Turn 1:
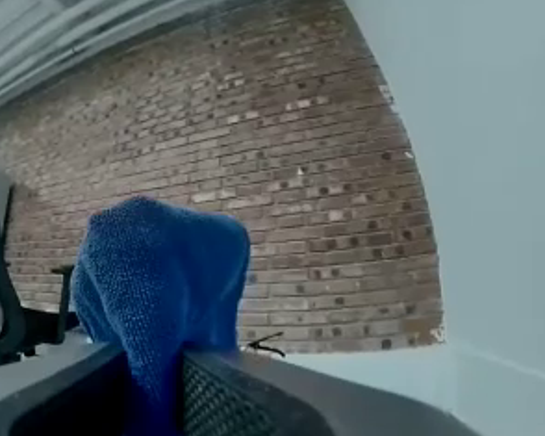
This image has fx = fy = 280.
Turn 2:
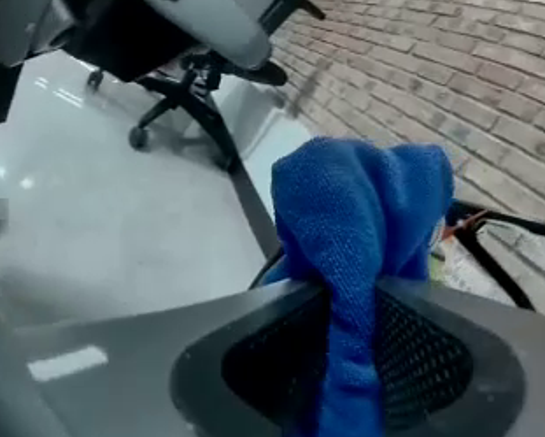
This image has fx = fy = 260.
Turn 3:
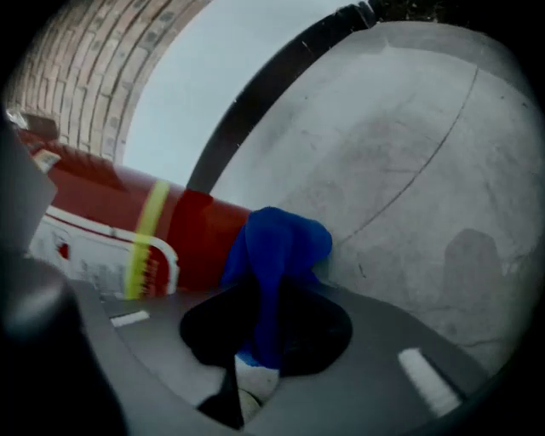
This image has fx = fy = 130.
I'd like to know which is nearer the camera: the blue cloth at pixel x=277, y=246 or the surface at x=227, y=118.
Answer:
The blue cloth at pixel x=277, y=246.
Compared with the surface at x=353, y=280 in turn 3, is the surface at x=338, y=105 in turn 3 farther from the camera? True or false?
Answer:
True.
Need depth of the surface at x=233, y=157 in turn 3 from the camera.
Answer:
1.2ft.
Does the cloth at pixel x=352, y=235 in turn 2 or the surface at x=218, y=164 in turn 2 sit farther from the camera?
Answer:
The surface at x=218, y=164 in turn 2.
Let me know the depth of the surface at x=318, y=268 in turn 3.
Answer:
0.4ft.
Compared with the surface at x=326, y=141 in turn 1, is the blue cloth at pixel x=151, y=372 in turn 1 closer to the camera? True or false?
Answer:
True.
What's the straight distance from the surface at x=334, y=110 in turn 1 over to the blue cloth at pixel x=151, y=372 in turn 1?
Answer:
4.7ft.
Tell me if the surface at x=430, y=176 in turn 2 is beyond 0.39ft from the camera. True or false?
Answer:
False.
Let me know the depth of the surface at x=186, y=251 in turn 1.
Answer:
0.3ft.
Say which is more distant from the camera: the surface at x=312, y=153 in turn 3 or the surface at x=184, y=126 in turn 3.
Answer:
The surface at x=184, y=126 in turn 3.
